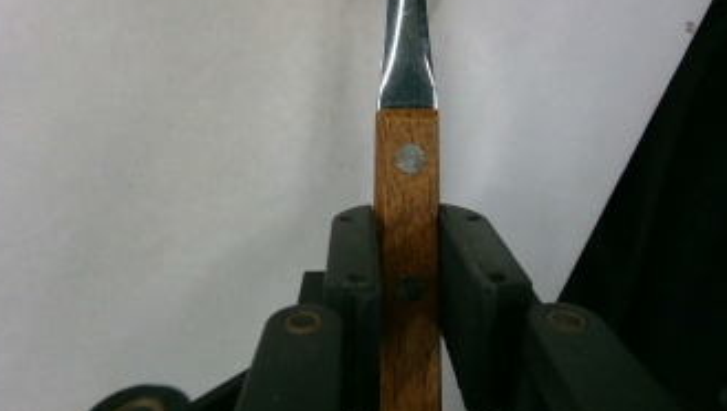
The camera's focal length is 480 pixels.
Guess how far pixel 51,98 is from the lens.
About 128 mm from the camera.

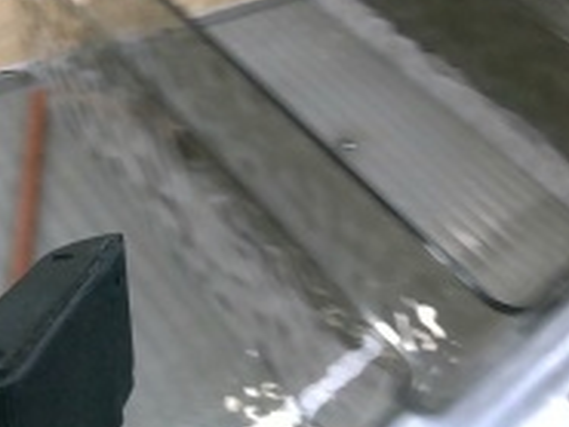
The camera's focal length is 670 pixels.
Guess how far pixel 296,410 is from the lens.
About 241 mm from the camera.

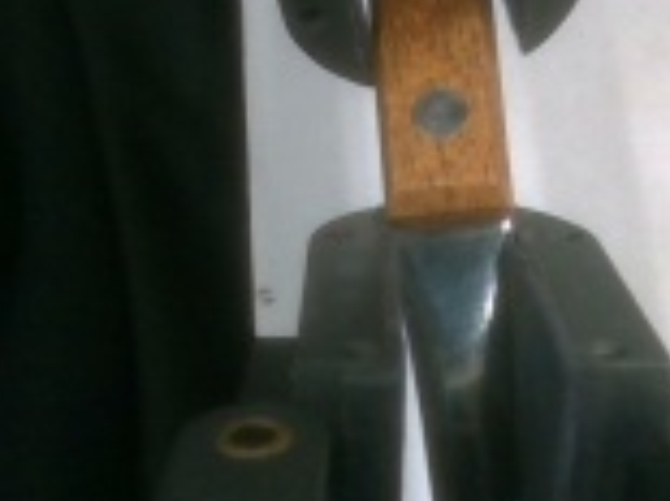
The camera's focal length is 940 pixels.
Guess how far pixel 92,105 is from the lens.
About 207 mm from the camera.

